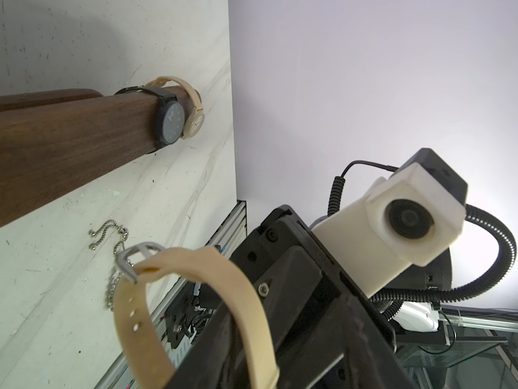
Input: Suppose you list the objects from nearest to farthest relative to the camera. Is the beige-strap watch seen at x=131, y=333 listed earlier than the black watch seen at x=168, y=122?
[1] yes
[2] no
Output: 1
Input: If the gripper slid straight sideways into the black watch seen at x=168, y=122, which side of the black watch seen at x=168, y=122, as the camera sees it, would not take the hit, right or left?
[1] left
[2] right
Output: 1
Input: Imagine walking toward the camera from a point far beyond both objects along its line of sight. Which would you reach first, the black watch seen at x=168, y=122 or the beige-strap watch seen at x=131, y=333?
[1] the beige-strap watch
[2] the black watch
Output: 2
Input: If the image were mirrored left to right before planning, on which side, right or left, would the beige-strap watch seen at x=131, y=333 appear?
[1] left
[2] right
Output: 2
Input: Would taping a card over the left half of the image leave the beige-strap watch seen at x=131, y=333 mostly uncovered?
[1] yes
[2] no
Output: 2
